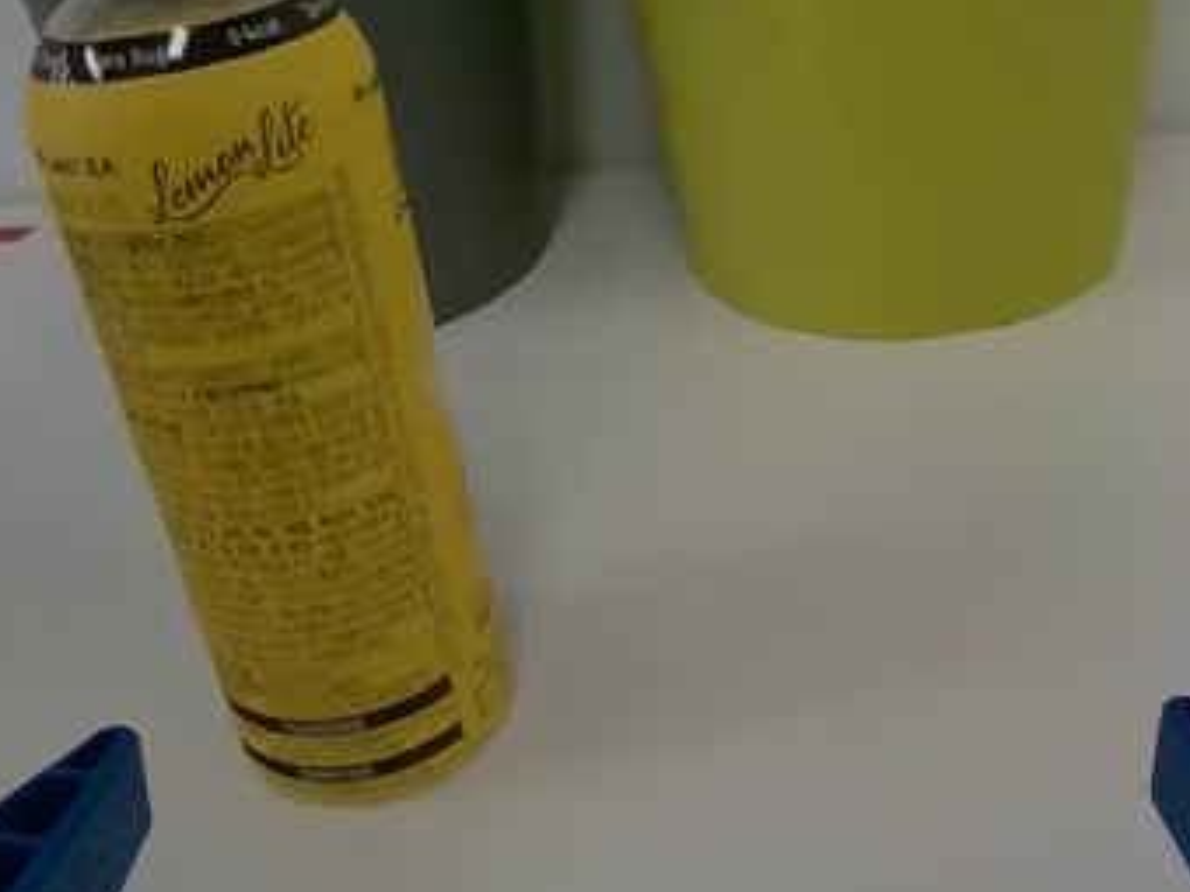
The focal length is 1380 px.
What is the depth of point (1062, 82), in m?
0.41
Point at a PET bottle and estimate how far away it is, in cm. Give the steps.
Position in the image: (260, 348)
Edge pixels: (90, 317), (414, 243)
Size in pixels = sqrt((414 - 90)^2 + (317 - 243)^2) = 332 px
Physical size: about 6.0 cm
Depth = focal length * physical size / size in pixels = 1380 * 6.0 / 332 = 24.9 cm
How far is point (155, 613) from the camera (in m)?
0.37
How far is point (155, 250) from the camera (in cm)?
23.3
